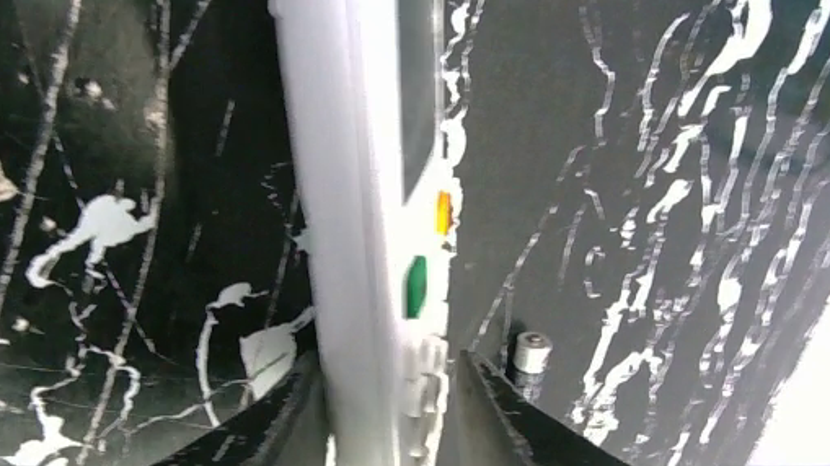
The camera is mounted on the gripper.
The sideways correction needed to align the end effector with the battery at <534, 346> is four centimetres right.
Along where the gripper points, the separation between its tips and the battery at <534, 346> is three centimetres.
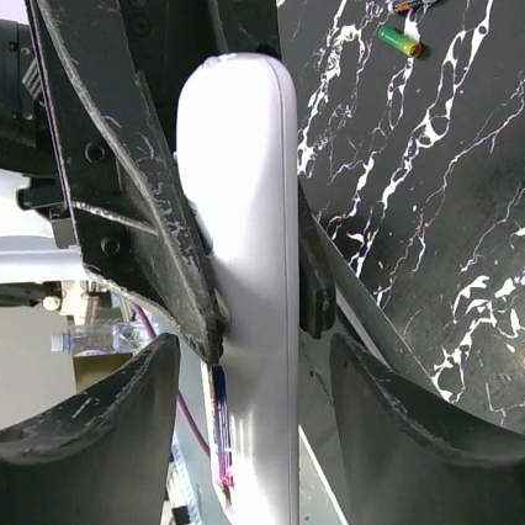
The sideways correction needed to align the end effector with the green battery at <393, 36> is ten centimetres right.
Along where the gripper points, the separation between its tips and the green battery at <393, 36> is twenty-nine centimetres.
